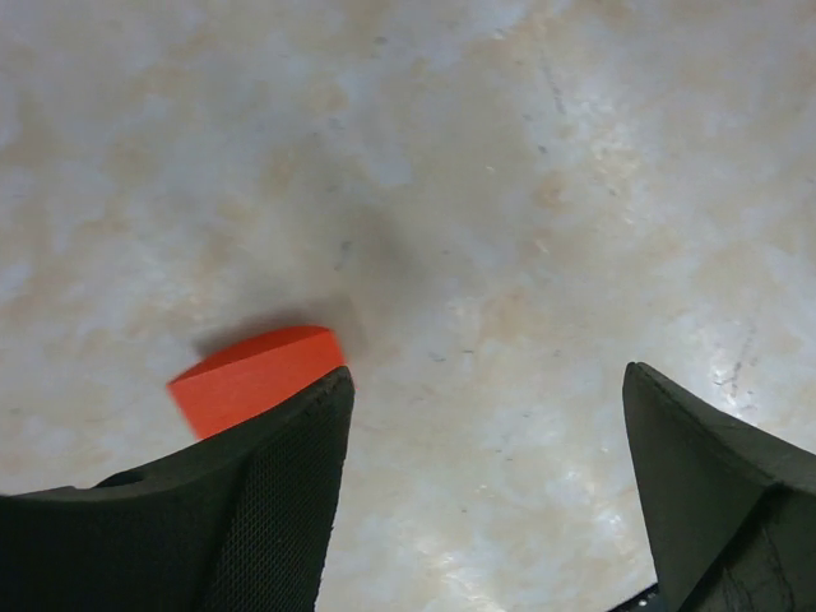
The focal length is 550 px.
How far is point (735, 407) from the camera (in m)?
0.25
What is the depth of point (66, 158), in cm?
15.7
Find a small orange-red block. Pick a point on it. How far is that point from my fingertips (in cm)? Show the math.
Where the fingertips would meet: at (491, 377), depth ≈ 14.9 cm
Small orange-red block: at (254, 378), depth ≈ 17.8 cm
Forward = object depth - fingertip depth = 17.8 - 14.9 = 2.9 cm
Right of the fingertips ≈ -7.7 cm
Down from the fingertips ≈ 0.4 cm
Distance = √(forward² + right² + down²) = √(2.9² + (-7.7)² + 0.4²) = 8.2 cm
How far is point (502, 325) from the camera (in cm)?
20.7
